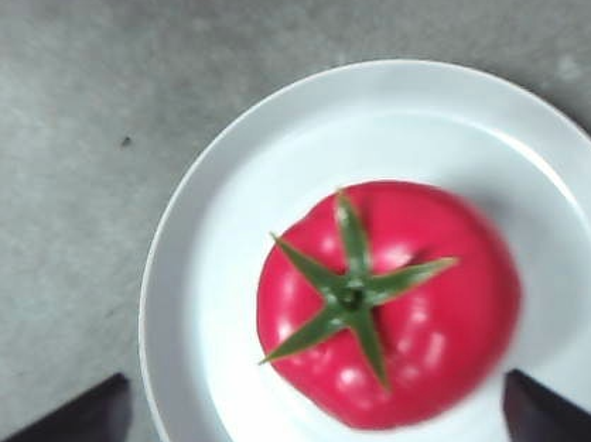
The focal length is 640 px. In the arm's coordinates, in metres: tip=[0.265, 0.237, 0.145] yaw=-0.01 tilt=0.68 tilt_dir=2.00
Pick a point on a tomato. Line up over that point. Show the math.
Tomato: pixel (386, 302)
Spot straight below the gripper: (390, 393)
Offset right in the picture ≈ 0.001 m
Offset up in the picture ≈ 0.025 m
Picture right, in the arm's axes = (cos(yaw), sin(yaw)) = (cos(-0.01), sin(-0.01)) = (1.000, -0.010)
Picture up, in the arm's axes = (-sin(yaw), cos(yaw)) = (0.010, 1.000)
Move = offset right · picture right + offset up · picture up = 0.001 · (1.000, -0.010) + 0.025 · (0.010, 1.000) = (0.001, 0.025) m
New position = tip + move = (0.265, 0.237) + (0.001, 0.025) = (0.266, 0.262) m
Distance to move = √(0.001² + 0.025²) = 0.025 m
Lined up before moving (within 0.02 m)? 0.025 ≥ 0.02, so no
